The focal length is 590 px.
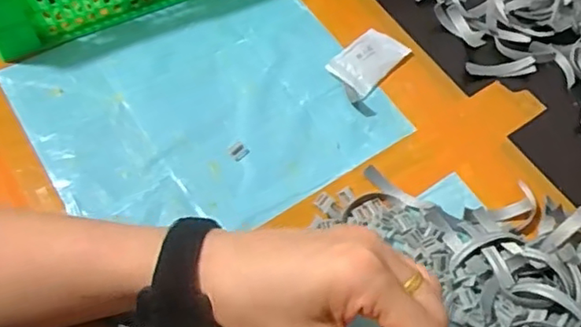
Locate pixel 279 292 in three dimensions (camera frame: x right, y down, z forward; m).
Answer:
(-0.005, 0.059, 0.267)

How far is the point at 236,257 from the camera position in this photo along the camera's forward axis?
0.943ft

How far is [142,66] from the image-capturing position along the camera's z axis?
18.04 inches

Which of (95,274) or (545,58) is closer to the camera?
(95,274)

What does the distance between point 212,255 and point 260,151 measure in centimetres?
14.8

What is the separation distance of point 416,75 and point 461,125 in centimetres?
5.5

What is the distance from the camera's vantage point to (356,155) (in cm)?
42.7

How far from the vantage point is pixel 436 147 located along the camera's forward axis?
0.439 m

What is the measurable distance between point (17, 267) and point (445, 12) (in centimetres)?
38.1

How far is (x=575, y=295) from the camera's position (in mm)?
355

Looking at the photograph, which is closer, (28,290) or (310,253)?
(310,253)

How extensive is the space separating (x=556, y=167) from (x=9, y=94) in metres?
0.413

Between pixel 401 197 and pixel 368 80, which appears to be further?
pixel 368 80

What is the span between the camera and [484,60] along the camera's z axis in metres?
0.481

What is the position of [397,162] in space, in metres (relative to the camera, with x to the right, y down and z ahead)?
(0.078, -0.001, 0.428)

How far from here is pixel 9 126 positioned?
0.430 m

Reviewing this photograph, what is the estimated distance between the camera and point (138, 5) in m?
0.494

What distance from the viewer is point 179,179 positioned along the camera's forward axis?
0.410 metres

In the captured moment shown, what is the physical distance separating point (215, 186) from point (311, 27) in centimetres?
16.7

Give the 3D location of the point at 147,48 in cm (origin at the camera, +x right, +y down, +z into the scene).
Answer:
(-11.4, -9.2, 46.9)

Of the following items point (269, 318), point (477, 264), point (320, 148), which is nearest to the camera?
point (269, 318)

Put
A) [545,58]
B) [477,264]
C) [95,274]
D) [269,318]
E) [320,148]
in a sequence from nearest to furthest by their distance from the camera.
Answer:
[269,318]
[95,274]
[477,264]
[320,148]
[545,58]

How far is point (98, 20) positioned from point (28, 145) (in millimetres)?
127
